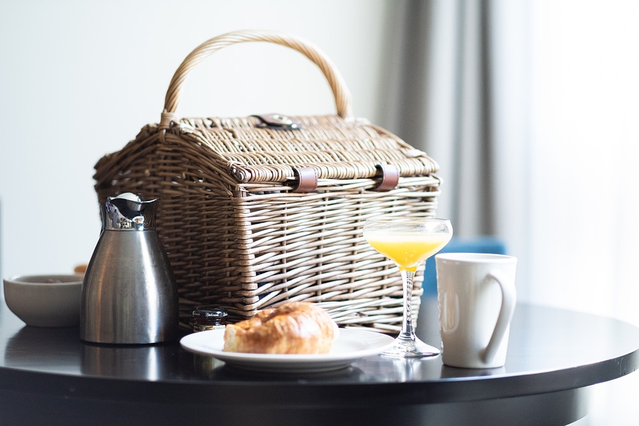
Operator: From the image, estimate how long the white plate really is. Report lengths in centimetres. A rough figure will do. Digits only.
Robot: 19
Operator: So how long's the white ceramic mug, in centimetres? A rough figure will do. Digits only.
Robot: 11
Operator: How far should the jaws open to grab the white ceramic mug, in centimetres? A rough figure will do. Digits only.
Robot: 7
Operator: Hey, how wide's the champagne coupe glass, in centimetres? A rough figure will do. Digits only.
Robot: 8
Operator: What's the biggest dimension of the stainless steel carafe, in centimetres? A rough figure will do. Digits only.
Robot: 16
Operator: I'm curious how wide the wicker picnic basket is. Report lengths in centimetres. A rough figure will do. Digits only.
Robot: 39
